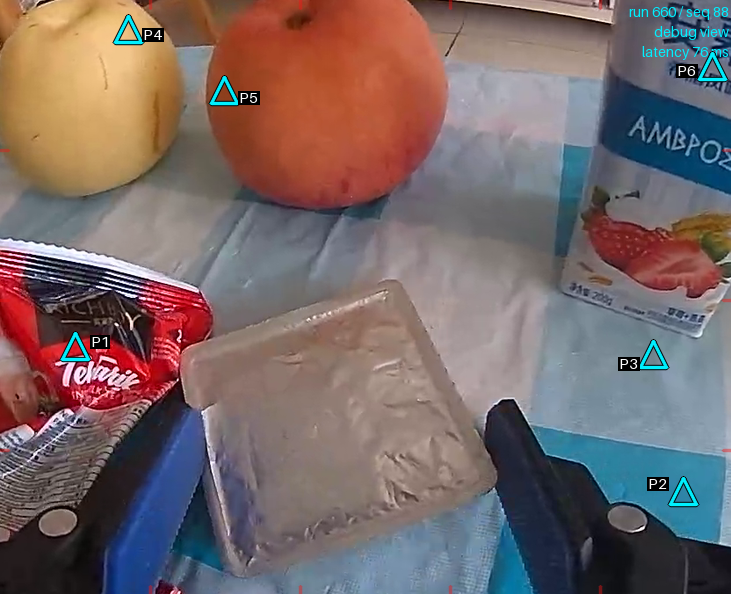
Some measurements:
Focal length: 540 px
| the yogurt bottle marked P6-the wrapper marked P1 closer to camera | the yogurt bottle |
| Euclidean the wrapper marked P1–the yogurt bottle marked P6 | 14.7 centimetres |
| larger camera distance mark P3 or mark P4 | mark P4 |
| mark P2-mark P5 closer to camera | mark P2 |
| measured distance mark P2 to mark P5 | 16.7 centimetres |
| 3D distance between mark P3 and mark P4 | 19.8 centimetres |
